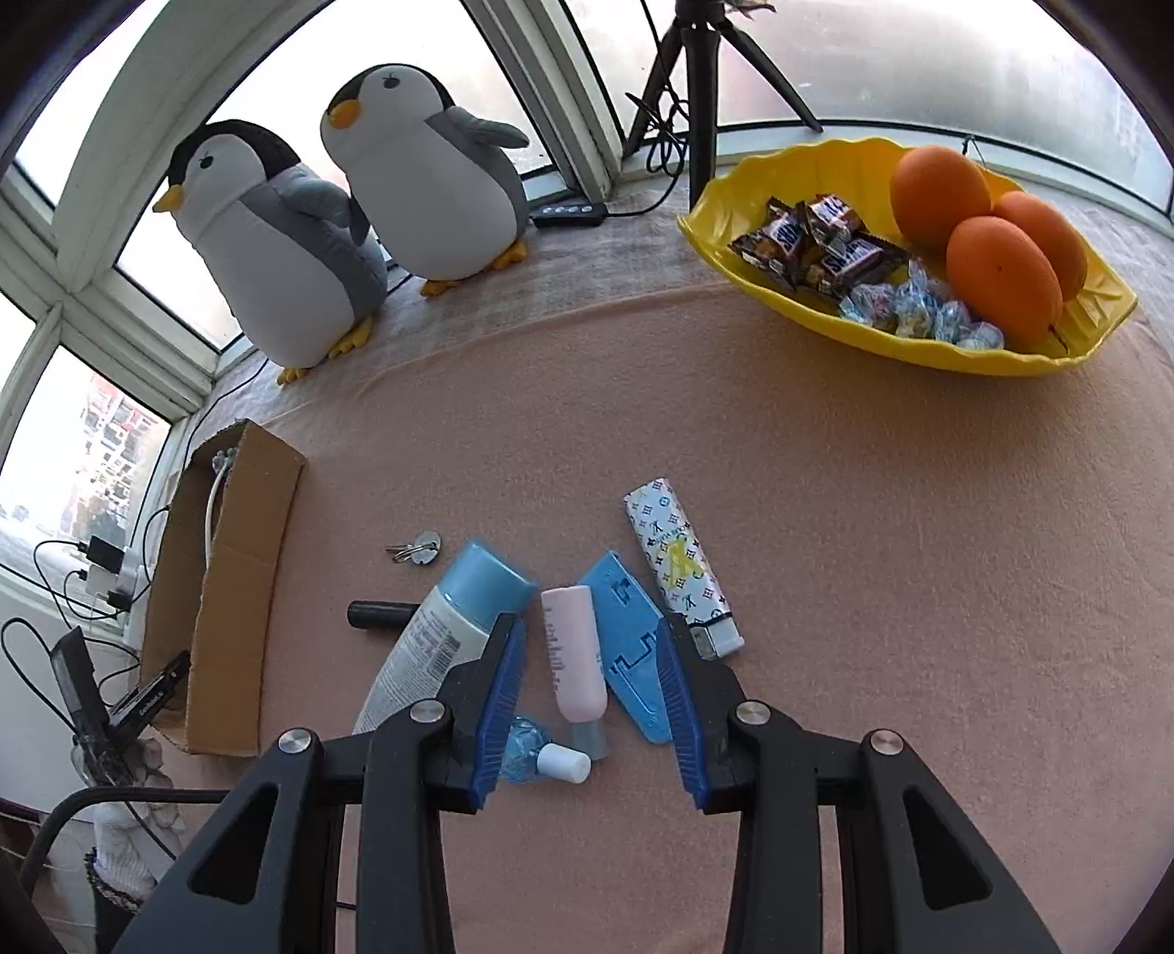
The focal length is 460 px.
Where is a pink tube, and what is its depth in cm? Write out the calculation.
Position in the image: (573, 665)
Endpoints: (553, 677), (601, 670)
Size in pixels = sqrt((601 - 553)^2 + (677 - 670)^2) = 49 px
Physical size ≈ 1.9 cm
Distance from the camera = focal length * physical size / size in pixels = 460 * 1.9 / 49 = 17.8 cm
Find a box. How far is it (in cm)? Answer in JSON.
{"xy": [228, 588], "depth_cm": 24.1}
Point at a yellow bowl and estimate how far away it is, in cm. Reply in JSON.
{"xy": [724, 220], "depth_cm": 21.3}
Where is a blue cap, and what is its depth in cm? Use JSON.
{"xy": [487, 583], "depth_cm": 18.8}
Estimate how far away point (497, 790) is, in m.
0.18
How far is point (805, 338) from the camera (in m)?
0.21
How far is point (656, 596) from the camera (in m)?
0.19
